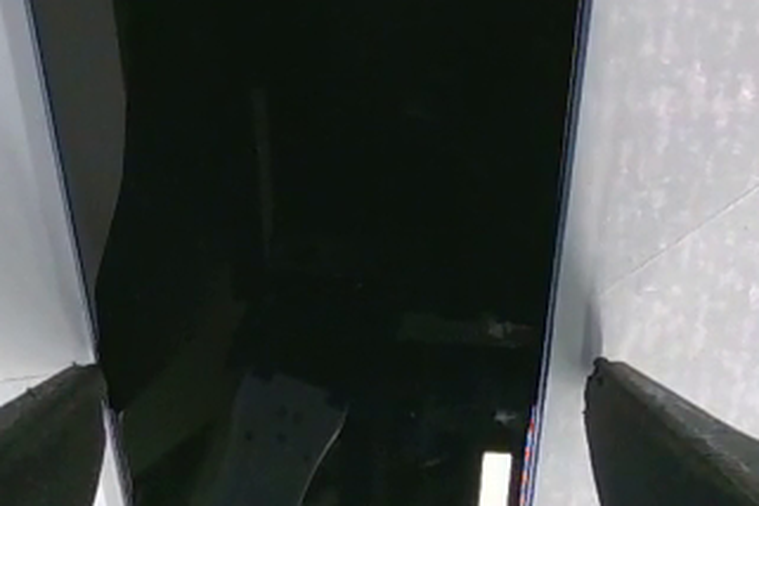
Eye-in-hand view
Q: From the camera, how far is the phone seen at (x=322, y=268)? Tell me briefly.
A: 13.4cm from the camera.
